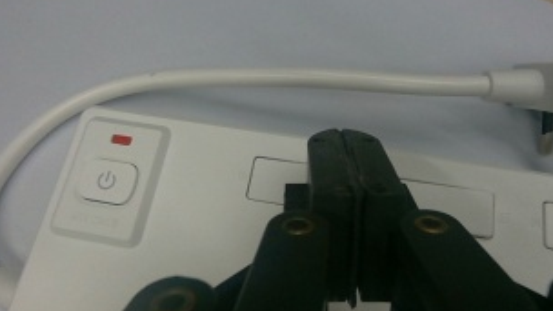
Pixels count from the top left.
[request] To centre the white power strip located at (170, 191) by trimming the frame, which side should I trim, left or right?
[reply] right
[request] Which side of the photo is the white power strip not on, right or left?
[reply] right
